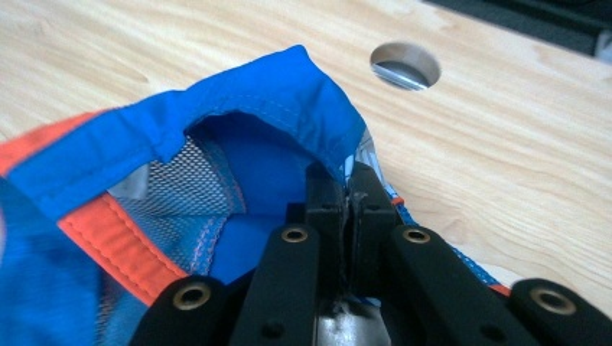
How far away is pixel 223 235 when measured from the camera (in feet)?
0.433

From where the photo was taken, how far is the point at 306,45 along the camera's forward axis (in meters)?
0.228

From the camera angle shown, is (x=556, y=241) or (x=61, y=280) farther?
(x=556, y=241)

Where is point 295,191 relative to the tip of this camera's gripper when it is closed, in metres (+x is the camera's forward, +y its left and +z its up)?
(0.021, 0.013, -0.001)

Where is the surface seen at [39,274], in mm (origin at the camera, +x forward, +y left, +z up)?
(115, 98, -38)

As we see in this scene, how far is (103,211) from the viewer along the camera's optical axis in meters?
0.089

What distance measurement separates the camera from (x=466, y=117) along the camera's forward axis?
0.657ft

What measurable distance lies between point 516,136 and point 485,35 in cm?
10.1

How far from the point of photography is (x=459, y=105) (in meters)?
0.205

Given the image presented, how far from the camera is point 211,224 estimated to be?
0.437ft

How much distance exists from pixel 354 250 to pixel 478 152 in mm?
144

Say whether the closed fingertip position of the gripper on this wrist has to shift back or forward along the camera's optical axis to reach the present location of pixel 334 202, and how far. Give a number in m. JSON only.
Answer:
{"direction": "back", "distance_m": 0.030}

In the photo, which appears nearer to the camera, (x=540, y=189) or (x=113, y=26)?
(x=540, y=189)

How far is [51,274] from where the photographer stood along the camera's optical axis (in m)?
0.116

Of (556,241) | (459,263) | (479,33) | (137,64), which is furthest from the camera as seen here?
(479,33)

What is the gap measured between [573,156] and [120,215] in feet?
0.782

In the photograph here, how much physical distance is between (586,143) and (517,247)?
0.316ft

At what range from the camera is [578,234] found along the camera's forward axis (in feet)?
0.533

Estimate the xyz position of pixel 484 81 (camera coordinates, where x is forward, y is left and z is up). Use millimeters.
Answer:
(219, -125, 64)

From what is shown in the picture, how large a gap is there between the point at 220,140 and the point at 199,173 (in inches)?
0.60

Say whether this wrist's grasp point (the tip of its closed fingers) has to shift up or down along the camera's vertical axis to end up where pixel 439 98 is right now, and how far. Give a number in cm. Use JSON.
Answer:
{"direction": "up", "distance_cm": 5.6}

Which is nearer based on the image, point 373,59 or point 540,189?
point 540,189

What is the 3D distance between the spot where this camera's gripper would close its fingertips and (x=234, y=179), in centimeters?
4.3

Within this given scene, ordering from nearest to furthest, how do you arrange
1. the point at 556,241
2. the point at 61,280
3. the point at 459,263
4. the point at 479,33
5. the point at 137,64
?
the point at 459,263, the point at 61,280, the point at 556,241, the point at 137,64, the point at 479,33

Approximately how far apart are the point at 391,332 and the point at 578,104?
9.16 inches

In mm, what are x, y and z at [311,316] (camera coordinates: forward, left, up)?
(49, -1, -22)

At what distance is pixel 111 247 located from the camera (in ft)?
0.284
